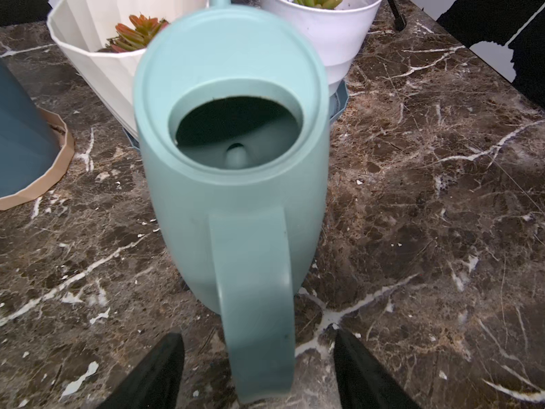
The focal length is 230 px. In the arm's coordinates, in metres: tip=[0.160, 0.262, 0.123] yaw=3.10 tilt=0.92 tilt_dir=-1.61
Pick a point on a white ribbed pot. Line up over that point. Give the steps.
White ribbed pot: at (335, 29)
Where the gripper would land: (256, 335)
Error right in the picture ≈ 0.073 m
Error up in the picture ≈ 0.246 m
Picture right, in the arm's axes = (cos(yaw), sin(yaw)) = (cos(3.10), sin(3.10)) = (-0.999, 0.042)
Picture up, in the arm's axes = (-sin(yaw), cos(yaw)) = (-0.042, -0.999)
Move = error right × picture right + error up × picture up = 0.073 × (-0.999, 0.042) + 0.246 × (-0.042, -0.999) = (-0.083, -0.243) m
New position = tip + move = (0.160, 0.262) + (-0.083, -0.243) = (0.077, 0.019) m
Distance to move = √((-0.083)² + (-0.243)²) = 0.257 m
Lined up to begin with (within 0.02 m)? 0.257 ≥ 0.02, so no
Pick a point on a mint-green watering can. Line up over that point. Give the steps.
Mint-green watering can: at (232, 95)
Where the gripper would land: (256, 335)
Error right in the picture ≈ -0.012 m
Error up in the picture ≈ 0.093 m
Picture right, in the arm's axes = (cos(yaw), sin(yaw)) = (cos(3.10), sin(3.10)) = (-0.999, 0.042)
Picture up, in the arm's axes = (-sin(yaw), cos(yaw)) = (-0.042, -0.999)
Move = error right × picture right + error up × picture up = -0.012 × (-0.999, 0.042) + 0.093 × (-0.042, -0.999) = (0.008, -0.093) m
New position = tip + move = (0.160, 0.262) + (0.008, -0.093) = (0.168, 0.169) m
Distance to move = √(0.008² + (-0.093)²) = 0.093 m
Lined up to begin with (within 0.02 m)? 0.093 ≥ 0.02, so no
